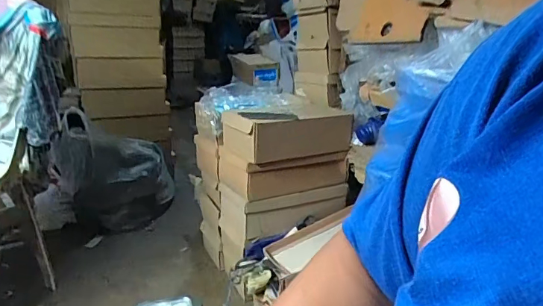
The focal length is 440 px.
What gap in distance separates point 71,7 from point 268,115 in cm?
105.1

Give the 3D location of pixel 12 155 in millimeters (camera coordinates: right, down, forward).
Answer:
(-622, 6, 1049)

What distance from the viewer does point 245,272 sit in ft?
3.550

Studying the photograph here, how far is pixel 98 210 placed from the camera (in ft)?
4.825

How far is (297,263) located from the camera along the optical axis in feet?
3.625

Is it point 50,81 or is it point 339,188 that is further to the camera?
point 339,188

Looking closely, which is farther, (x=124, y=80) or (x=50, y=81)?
(x=124, y=80)

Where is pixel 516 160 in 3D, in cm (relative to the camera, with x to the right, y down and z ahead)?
(10.1, 0.3, 18.0)

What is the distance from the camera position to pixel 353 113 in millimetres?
1197

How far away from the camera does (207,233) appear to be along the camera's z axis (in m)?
1.387

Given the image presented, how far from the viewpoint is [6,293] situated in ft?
3.760

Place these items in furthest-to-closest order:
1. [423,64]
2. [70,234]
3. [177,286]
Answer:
[70,234]
[177,286]
[423,64]

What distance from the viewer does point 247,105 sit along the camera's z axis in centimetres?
121.5

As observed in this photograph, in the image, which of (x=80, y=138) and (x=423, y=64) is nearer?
(x=423, y=64)

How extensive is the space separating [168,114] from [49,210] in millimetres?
690

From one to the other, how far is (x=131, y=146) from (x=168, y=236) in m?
0.355

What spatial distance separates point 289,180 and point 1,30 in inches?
31.37

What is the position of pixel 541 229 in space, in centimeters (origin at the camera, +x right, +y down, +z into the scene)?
(9.9, 2.8, 15.9)

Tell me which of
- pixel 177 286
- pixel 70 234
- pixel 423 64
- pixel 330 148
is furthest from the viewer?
pixel 70 234

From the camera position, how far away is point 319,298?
316 millimetres

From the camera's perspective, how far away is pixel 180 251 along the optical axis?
147.1 cm

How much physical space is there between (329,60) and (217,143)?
1.327 ft

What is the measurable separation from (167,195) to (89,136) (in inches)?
13.78
